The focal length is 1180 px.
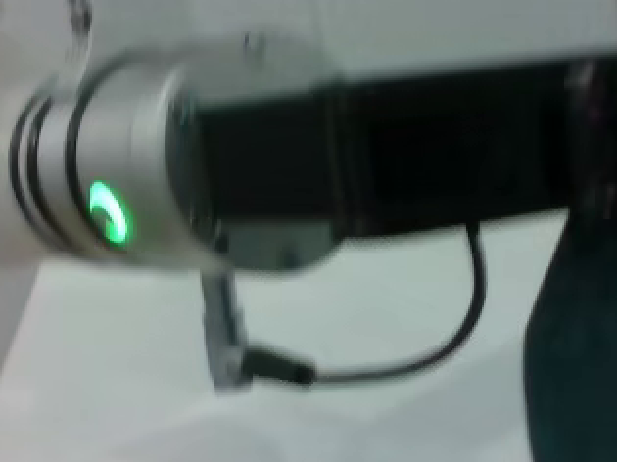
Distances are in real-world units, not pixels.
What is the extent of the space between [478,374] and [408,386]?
0.03 metres

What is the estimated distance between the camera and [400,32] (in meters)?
1.38

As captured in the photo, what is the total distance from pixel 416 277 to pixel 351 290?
0.03 m

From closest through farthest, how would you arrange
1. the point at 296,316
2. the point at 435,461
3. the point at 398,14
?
1. the point at 435,461
2. the point at 296,316
3. the point at 398,14

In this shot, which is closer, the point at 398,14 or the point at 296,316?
the point at 296,316

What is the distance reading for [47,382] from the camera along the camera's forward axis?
1.730 feet

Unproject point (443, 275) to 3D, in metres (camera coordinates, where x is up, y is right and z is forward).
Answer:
(-0.021, 0.065, 0.571)

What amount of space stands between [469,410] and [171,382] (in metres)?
0.13

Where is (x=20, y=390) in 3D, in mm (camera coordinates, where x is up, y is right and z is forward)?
(-69, -124, 525)

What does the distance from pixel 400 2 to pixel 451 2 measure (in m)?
0.06

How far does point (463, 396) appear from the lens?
469mm

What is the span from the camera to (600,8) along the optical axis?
53.47 inches

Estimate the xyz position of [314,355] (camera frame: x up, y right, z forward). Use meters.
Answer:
(-0.054, 0.003, 0.516)

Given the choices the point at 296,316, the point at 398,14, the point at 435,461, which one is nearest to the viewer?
the point at 435,461

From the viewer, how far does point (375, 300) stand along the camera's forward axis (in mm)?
556

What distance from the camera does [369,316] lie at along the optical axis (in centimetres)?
54.2

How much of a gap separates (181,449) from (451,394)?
0.355 ft

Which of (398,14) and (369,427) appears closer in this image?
(369,427)

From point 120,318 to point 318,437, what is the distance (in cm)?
15.7

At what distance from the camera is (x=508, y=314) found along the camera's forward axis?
0.53 metres

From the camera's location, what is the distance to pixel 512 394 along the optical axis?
0.46m

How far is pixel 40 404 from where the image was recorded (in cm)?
51.0
